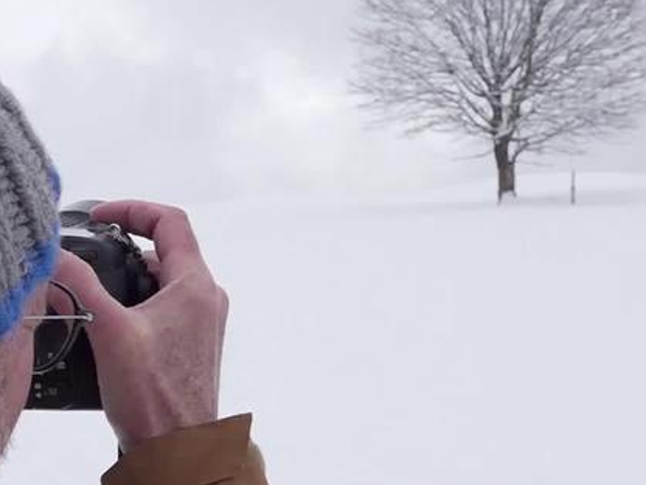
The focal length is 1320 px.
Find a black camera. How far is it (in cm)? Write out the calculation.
Position in the image: (114, 280)
Opposite edges: (64, 409), (114, 224)
Size in pixels = √((114 - 64)² + (409 - 224)²) = 192 px
Actual size ≈ 10.4 cm
Distance from the camera = focal length · actual size / size in pixels = 1320 · 10.4 / 192 = 71.5 cm
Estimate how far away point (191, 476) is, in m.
0.640
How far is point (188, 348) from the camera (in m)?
0.672
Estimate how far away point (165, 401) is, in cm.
65.4
